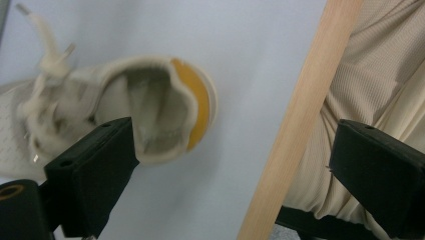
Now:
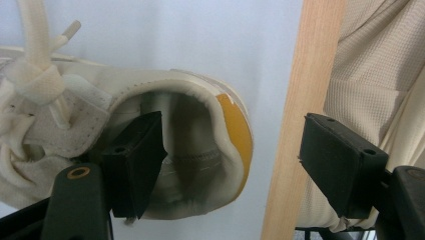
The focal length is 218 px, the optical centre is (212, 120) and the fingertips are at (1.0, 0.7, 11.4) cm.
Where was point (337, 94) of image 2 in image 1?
[344, 76]
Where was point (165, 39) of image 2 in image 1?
out of view
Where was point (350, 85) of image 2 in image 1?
[356, 70]
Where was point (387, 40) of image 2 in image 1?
[393, 40]
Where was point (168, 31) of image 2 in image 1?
out of view
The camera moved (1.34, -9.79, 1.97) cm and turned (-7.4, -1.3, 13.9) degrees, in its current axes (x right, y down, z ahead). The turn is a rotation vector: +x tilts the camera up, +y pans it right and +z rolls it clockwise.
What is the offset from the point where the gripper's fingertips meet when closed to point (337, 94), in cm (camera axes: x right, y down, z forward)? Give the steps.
In image 1: (344, 76)
Lens distortion: small
Corrected for the turn = (344, 76) rotated by (7.4, 1.3, -13.9) degrees = (338, 12)
Parallax in y = 12 − 94 = -82 px
Pixels from centre = 12 − 120 = -108 px
Depth = (focal length × move down − pixels from centre × move ahead) ÷ parallax = (218 × (-9.79) − (-108) × 1.97) ÷ (-82) = (-2134.22 − (-212.76)) ÷ (-82) = -1921.46 ÷ (-82) = 23.4 cm
Right of the camera = (x − centre x) × depth ÷ focal length = (337 − 212) × 23.4 ÷ 218 = 13.4 cm
Down from the camera = (y − centre y) × depth ÷ focal length = (94 − 120) × 23.4 ÷ 218 = -2.8 cm
Offset = (right, down, depth) − fingertips = (13.4, -2.8, 23.4) − (1.0, 0.7, 11.4) = (12.4, -3.5, 12.0) cm
Between the fingers? no
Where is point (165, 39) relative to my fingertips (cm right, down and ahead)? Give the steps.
In image 1: out of view, so can't triangulate
Estimated depth ≈ 12.8 cm
Right of the camera = (x − centre x) × depth ÷ focal length = (165 − 212) × 12.8 ÷ 218 = -2.8 cm
Down from the camera = (y − centre y) × depth ÷ focal length = (39 − 120) × 12.8 ÷ 218 = -4.8 cm
Offset = (right, down, depth) − fingertips = (-2.8, -4.8, 12.8) − (1.0, 0.7, 11.4) = (-3.8, -5.5, 1.4) cm
Between the fingers? no
